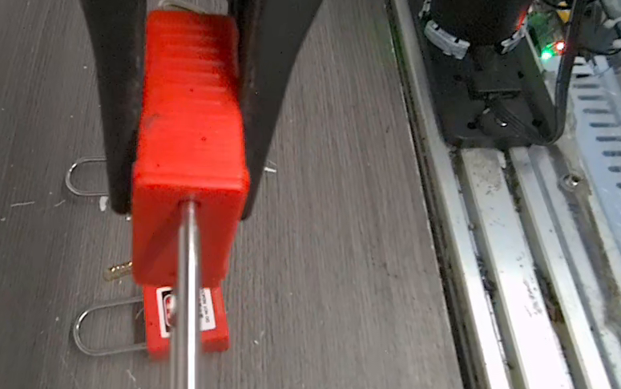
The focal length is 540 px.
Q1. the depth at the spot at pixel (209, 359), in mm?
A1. Roughly 300 millimeters from the viewpoint.

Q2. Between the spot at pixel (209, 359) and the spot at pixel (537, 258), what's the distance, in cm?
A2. About 20 centimeters apart.

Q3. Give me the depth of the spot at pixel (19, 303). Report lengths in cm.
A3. I'd estimate 30 centimeters.

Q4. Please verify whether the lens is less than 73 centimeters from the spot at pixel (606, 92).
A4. yes

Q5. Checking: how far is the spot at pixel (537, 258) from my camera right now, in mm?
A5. 365 millimeters or so.

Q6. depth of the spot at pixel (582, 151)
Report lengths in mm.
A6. I'd estimate 398 millimeters.

